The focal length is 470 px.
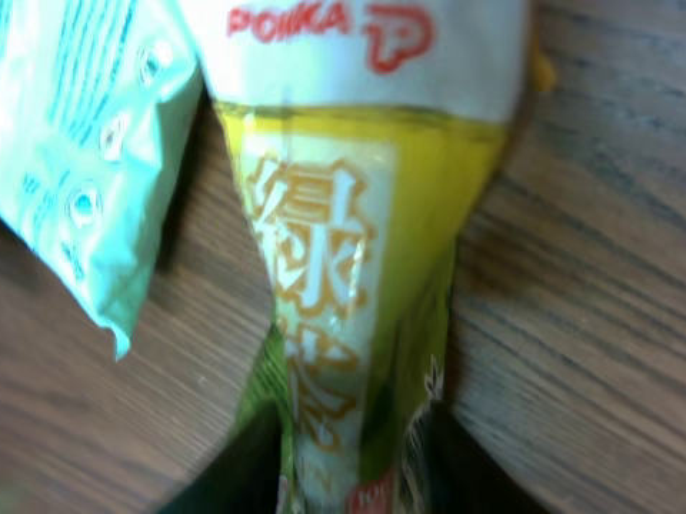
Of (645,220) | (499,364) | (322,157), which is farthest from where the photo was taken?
(499,364)

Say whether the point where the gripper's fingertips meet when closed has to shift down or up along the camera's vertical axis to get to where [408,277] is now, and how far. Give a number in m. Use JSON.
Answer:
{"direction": "up", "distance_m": 0.031}

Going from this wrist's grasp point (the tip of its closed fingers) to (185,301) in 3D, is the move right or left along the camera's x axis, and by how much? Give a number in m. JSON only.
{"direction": "left", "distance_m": 0.052}

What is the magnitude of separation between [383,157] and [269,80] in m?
0.019

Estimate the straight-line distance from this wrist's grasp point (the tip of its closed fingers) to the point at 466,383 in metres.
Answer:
0.043

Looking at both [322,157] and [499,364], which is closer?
[322,157]

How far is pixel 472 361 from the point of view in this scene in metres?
0.122

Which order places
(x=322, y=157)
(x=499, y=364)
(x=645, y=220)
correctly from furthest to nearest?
(x=499, y=364)
(x=645, y=220)
(x=322, y=157)

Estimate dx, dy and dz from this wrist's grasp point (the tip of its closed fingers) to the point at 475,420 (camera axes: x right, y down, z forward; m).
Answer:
(0.035, 0.011, 0.032)

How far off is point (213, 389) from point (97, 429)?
66 millimetres

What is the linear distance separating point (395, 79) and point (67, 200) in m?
0.096

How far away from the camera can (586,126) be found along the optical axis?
0.319ft

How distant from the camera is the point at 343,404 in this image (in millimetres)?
71

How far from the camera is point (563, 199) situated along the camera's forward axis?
0.337ft

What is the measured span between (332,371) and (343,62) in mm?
44

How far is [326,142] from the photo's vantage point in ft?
0.203

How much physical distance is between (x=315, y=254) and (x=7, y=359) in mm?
190

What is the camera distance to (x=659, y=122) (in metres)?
0.092

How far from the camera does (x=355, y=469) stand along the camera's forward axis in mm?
74

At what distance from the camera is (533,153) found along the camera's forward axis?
0.102 metres

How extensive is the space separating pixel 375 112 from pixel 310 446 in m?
0.052

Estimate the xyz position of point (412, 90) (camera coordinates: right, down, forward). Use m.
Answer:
(0.009, -0.022, 0.060)

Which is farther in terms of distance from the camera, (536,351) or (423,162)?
(536,351)

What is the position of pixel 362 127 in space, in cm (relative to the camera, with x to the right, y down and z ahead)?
(0.3, -1.7, 6.1)

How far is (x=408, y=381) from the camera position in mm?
79

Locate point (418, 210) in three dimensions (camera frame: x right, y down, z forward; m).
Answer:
(0.011, -0.007, 0.065)
